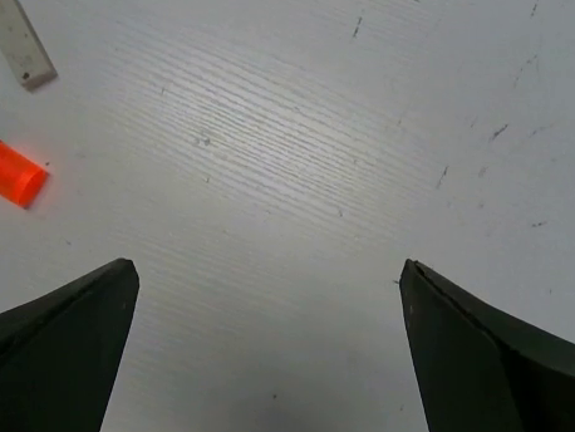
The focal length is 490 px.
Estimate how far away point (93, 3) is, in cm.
29.8
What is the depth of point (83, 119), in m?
0.295
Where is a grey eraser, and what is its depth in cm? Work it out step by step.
Position in the image: (21, 49)
Endpoints: (1, 49), (35, 31)
Size in the image = √((35 - 1)² + (49 - 31)²) = 38 px
Actual size ≈ 2.2 cm
Depth = focal length × actual size / size in the image = 490 × 2.2 / 38 = 28.4 cm
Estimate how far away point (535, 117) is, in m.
0.297
